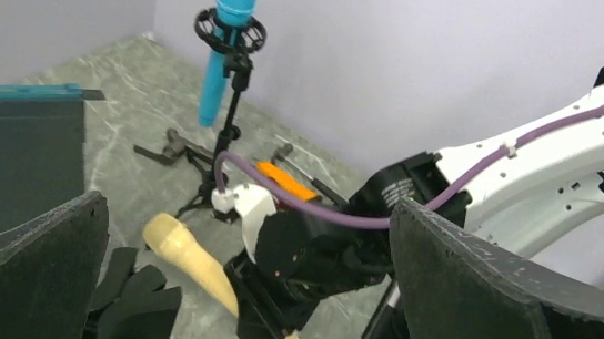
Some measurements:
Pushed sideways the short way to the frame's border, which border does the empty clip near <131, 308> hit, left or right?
left

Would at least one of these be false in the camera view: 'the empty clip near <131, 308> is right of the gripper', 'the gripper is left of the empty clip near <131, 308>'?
yes

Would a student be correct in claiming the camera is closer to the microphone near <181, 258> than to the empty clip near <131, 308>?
no

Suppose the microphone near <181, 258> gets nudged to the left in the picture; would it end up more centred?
no

